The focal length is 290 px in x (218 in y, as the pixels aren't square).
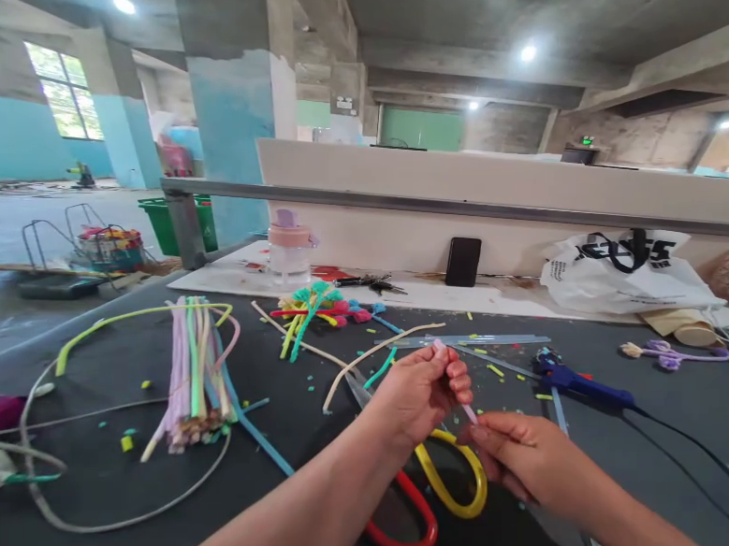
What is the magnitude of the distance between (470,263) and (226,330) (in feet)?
1.776

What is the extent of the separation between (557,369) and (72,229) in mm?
3441

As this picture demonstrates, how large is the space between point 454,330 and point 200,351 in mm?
399

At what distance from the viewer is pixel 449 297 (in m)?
0.678

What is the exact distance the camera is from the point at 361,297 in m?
0.667

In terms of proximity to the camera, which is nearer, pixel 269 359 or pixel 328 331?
pixel 269 359

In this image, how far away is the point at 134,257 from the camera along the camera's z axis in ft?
8.744

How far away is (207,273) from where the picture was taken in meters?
0.792

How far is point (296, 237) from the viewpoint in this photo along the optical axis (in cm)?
62.0

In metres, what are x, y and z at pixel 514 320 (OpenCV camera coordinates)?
(0.318, 0.134, 0.586)

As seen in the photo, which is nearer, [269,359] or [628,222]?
[269,359]

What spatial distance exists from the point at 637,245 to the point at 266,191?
85.3 cm

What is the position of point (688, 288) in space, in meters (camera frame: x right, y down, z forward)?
(0.704, 0.048, 0.536)

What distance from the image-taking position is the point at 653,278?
1.751 feet

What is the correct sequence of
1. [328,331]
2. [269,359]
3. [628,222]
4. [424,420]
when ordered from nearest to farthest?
[424,420] < [269,359] < [328,331] < [628,222]

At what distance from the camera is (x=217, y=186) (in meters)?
0.674

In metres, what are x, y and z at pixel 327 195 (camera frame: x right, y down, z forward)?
(-0.080, -0.235, 0.667)

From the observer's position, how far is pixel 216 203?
8.527 ft

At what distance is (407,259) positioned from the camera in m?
0.796

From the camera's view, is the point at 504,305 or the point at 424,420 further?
the point at 504,305

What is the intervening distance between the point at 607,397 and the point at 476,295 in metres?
0.361

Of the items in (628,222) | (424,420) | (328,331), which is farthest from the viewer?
(628,222)

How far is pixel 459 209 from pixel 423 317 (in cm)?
34.6
